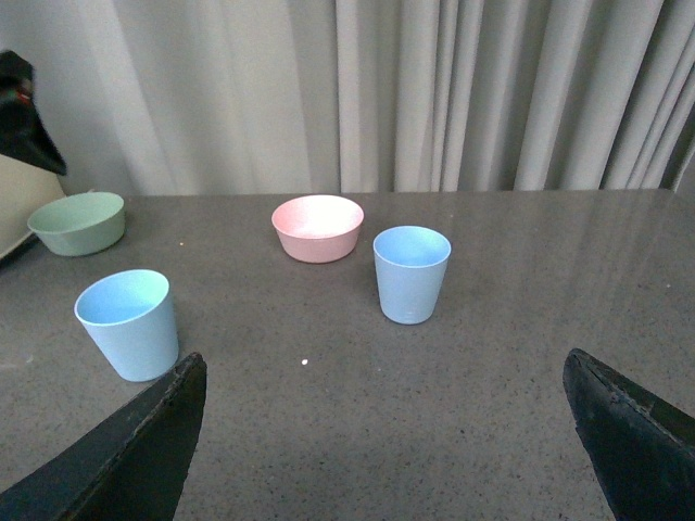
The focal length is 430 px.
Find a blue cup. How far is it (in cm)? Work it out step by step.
Location: (411, 254)
Edges: (412, 226), (412, 323)
Size in pixels = 323 - 226 = 97 px
Real size ≈ 10.4 cm
Depth = focal length * real size / size in pixels = 430 * 10.4 / 97 = 46.1 cm
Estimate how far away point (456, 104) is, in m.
0.643
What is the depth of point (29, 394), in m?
0.383
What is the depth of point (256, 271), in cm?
54.5
